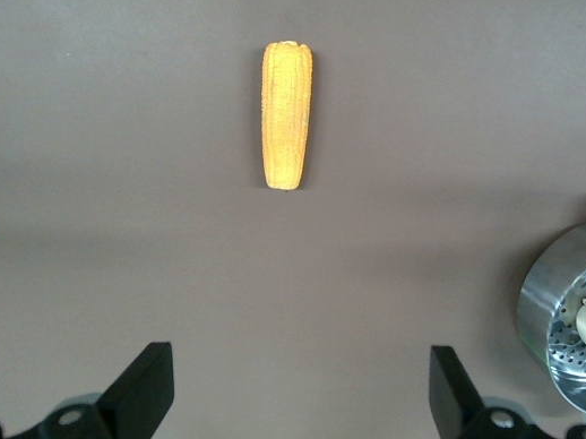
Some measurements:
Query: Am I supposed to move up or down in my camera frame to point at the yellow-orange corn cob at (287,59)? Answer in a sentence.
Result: I'd say up.
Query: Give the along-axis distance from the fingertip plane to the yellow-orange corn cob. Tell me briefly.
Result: 29 centimeters forward.
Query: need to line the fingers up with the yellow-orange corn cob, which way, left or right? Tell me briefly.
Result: From what I can see, left.
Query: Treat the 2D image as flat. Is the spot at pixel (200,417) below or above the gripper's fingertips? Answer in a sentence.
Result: The spot at pixel (200,417) appears below the gripper's fingertips in the 2D image.
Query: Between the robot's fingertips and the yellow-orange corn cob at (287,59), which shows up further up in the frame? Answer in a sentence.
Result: The yellow-orange corn cob at (287,59) is further up in the frame.
